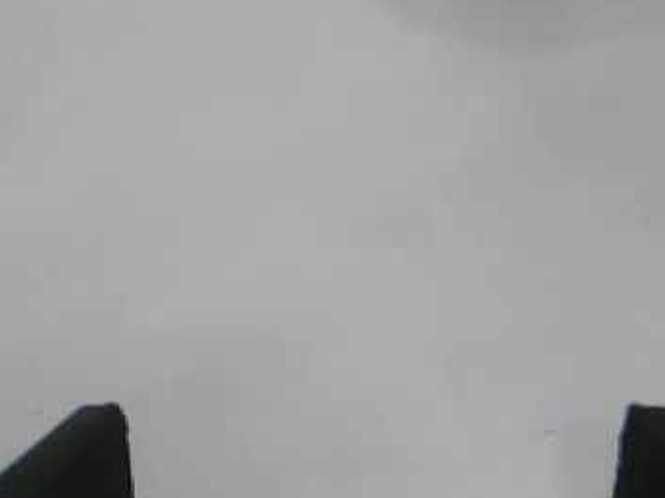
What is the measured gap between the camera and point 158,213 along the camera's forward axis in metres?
0.387

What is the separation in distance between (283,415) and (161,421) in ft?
0.141

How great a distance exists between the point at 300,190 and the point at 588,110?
4.76 inches

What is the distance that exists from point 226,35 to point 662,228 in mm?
198

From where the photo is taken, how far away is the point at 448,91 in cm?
40.1

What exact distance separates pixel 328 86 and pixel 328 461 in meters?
0.157

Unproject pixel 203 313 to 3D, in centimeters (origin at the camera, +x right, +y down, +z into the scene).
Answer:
(-4.8, 2.4, 36.6)

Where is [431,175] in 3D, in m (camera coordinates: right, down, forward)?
(0.039, -0.029, 0.384)

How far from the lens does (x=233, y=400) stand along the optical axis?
0.350m

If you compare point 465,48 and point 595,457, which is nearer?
point 595,457

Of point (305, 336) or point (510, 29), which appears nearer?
point (305, 336)

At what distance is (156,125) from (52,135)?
0.043m

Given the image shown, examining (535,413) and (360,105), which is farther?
(360,105)

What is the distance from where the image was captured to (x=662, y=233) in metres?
0.366

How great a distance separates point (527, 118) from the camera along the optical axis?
393 millimetres

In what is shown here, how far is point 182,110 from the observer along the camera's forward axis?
0.408 meters

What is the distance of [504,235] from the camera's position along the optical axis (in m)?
0.370

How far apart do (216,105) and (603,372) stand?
18.8 centimetres

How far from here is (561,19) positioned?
0.414m

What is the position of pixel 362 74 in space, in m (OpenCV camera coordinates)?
(0.013, -0.073, 0.409)

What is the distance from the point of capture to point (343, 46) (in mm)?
416
